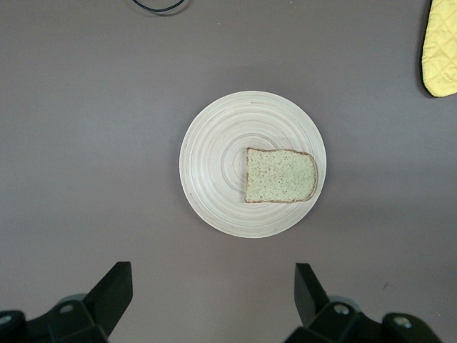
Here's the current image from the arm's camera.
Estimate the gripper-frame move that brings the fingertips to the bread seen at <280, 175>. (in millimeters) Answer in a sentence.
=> Reaching the bread seen at <280, 175> means the fingers travel 112 mm right, 24 mm up and 413 mm forward.
